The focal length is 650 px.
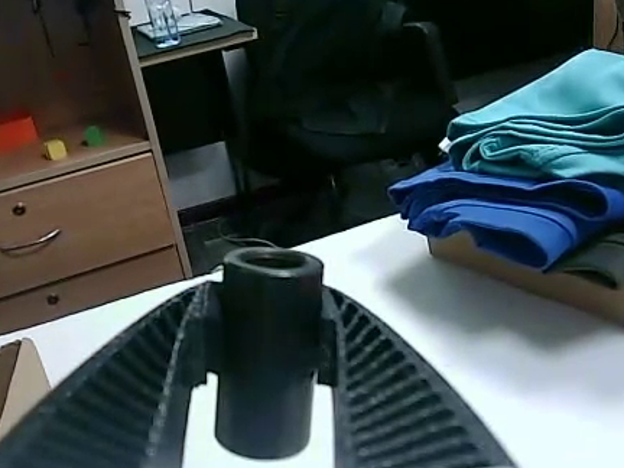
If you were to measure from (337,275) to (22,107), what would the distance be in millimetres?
879

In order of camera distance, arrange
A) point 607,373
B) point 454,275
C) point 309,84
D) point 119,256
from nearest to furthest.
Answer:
point 607,373, point 454,275, point 119,256, point 309,84

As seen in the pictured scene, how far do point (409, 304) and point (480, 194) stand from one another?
0.243ft

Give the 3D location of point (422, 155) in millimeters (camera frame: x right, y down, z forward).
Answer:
(259, -185, 1548)

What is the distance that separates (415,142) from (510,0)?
1.877 feet

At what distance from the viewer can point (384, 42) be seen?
1.447m

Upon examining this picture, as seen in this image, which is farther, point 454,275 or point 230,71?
point 230,71

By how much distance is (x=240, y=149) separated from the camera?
1.527 meters

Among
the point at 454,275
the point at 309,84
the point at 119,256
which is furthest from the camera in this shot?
the point at 309,84

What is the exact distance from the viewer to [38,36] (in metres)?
1.038

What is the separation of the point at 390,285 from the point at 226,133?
1.184 meters

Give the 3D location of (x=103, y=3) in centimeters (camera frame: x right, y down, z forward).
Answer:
(-31.3, -34.5, 95.1)

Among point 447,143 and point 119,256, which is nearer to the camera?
point 447,143

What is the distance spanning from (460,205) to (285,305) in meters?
0.246

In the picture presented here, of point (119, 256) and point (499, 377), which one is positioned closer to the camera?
point (499, 377)

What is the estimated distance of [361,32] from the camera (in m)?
1.454

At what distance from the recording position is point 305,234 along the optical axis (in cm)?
149.3

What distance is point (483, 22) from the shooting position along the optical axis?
163.3 cm

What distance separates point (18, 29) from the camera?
3.358 feet

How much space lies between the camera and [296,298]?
12.0 cm

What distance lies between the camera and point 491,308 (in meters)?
0.363

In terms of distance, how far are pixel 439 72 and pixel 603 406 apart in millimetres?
1144

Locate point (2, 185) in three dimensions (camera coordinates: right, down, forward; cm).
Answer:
(-43.9, -6.8, 90.4)
